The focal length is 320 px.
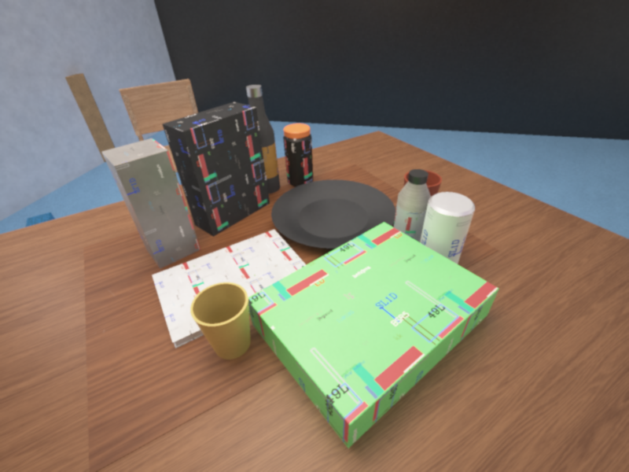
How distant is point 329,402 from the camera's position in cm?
32.8

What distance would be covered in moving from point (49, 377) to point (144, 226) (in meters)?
0.232

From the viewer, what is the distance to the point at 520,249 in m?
0.580

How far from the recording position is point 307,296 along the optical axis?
1.421 feet

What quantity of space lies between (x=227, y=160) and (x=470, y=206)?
421 millimetres

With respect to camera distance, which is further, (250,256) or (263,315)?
(250,256)

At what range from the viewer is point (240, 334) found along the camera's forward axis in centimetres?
40.1

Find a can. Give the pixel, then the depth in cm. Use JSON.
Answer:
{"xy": [447, 224], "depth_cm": 47.4}

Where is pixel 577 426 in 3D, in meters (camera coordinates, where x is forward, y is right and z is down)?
(0.349, 0.284, 0.206)

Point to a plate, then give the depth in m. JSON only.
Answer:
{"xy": [331, 212], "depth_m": 0.687}

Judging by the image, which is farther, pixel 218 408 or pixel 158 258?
pixel 158 258

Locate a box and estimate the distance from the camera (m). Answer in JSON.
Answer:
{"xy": [153, 199], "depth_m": 0.510}

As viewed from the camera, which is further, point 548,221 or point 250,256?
point 548,221

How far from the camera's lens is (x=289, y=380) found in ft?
1.321

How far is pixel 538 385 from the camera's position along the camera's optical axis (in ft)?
1.266

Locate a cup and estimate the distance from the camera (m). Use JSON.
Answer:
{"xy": [220, 310], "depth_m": 0.439}

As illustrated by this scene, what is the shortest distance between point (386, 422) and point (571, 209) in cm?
258.6

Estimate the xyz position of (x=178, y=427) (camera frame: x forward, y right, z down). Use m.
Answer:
(0.364, -0.153, 0.215)

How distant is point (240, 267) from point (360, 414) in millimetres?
315

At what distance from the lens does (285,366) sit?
0.415 metres

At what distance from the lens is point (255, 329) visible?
1.521 ft
